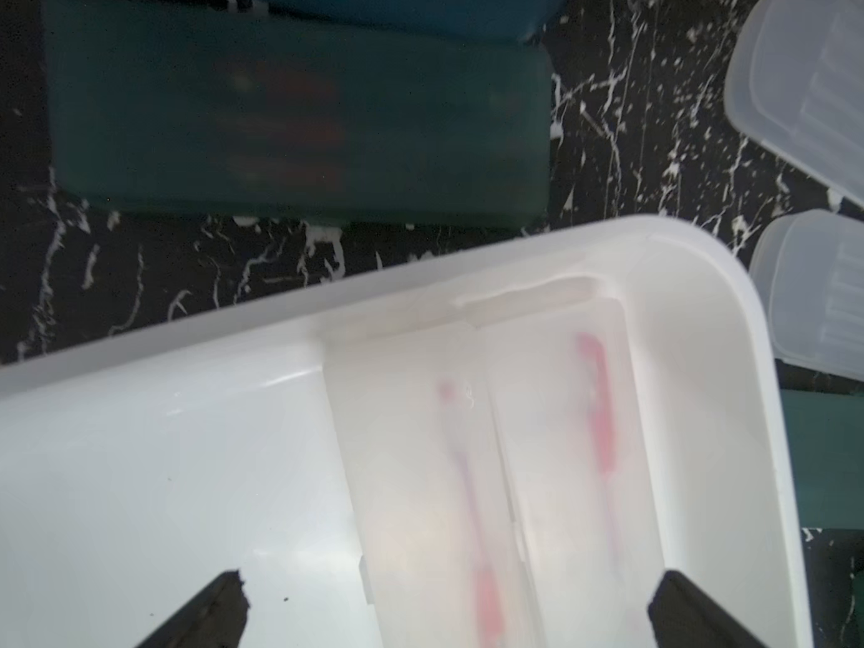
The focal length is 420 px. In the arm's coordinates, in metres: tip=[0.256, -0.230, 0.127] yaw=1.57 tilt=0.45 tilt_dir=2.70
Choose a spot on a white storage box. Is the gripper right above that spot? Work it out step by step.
White storage box: at (77, 479)
Going straight down, the gripper lands at: (411, 464)
Error right in the picture: about -0.137 m
Error up in the picture: about -0.002 m
Picture right, in the arm's axes = (cos(yaw), sin(yaw)) = (cos(1.57), sin(1.57)) = (0.001, 1.000)
Picture up, in the arm's axes = (-sin(yaw), cos(yaw)) = (-1.000, 0.001)
Move = error right * picture right + error up * picture up = -0.137 * (0.001, 1.000) + (-0.002) * (-1.000, 0.001) = (0.002, -0.137) m
Goal = tip + move = (0.256, -0.230) + (0.002, -0.137) = (0.258, -0.367) m
Distance to move = sqrt(0.002^2 + (-0.137)^2) = 0.137 m
Lined up (within 0.02 m)? 0.137 >= 0.02, so no
